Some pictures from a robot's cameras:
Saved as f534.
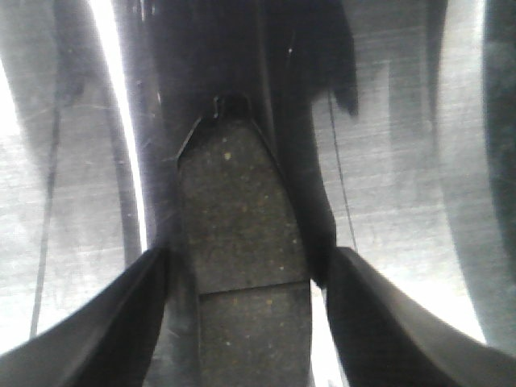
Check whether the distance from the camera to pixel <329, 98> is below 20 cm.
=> yep
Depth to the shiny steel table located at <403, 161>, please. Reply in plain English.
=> About 13.9 cm from the camera.
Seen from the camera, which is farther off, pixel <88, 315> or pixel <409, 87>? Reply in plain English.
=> Pixel <409, 87> sits farther back.
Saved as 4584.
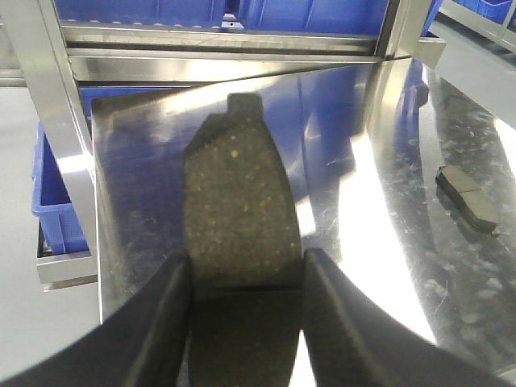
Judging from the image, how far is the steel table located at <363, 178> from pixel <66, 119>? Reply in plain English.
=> Somewhere around 46.2 cm.
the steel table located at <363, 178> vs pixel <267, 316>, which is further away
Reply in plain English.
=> The steel table located at <363, 178> lies farther out.
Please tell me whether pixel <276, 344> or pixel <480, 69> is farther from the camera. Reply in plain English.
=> Pixel <480, 69> is deeper.
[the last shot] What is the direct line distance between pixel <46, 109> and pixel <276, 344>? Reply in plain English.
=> About 60.6 cm apart.
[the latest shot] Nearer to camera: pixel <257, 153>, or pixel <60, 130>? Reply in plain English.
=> The nearer one is pixel <257, 153>.
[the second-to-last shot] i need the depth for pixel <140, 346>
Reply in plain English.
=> 9.1 cm, roughly.
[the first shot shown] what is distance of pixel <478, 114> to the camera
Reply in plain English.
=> Close to 13.6 cm.
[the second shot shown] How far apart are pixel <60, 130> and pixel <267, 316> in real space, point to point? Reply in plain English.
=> Looks like 62.1 cm.
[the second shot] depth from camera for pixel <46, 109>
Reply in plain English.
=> 61.5 cm, roughly.
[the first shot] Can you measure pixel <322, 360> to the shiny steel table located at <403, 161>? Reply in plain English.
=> It comes to 7.6 cm.
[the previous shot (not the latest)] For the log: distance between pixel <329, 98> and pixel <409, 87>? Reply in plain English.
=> I'd say 2.6 cm.
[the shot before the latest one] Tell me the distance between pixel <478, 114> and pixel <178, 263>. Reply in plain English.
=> roughly 11.4 cm
